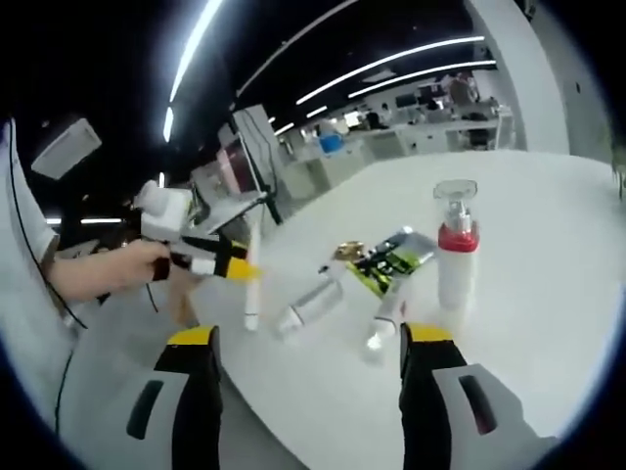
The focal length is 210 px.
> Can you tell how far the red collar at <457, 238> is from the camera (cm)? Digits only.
13.8
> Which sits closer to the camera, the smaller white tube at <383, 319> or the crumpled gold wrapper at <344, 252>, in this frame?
smaller white tube
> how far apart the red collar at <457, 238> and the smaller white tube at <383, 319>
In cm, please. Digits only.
13.1
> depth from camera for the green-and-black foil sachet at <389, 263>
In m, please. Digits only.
0.345
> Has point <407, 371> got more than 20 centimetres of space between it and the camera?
No
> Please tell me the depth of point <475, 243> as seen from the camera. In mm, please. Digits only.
128
